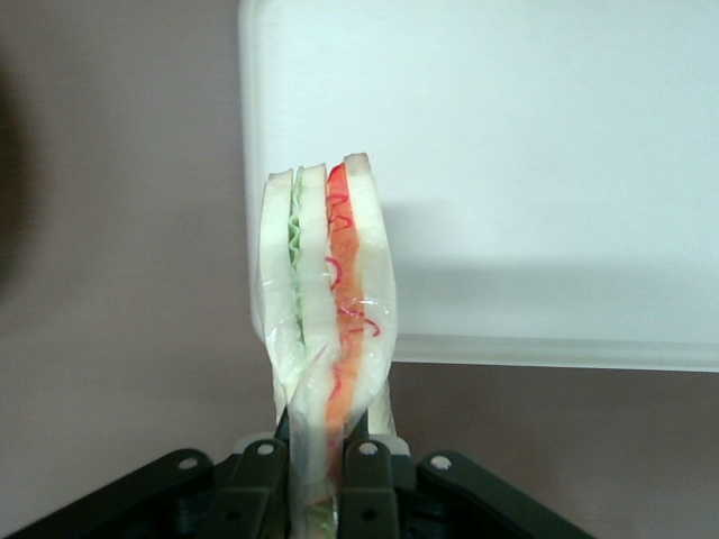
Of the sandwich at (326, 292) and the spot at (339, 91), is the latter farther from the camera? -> yep
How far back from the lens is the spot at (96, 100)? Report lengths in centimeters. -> 30.8
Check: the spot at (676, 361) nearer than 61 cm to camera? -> yep
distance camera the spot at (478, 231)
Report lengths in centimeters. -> 31.3
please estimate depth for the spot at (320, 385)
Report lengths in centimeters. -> 12.8
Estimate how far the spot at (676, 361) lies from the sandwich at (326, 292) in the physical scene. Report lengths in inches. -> 12.4
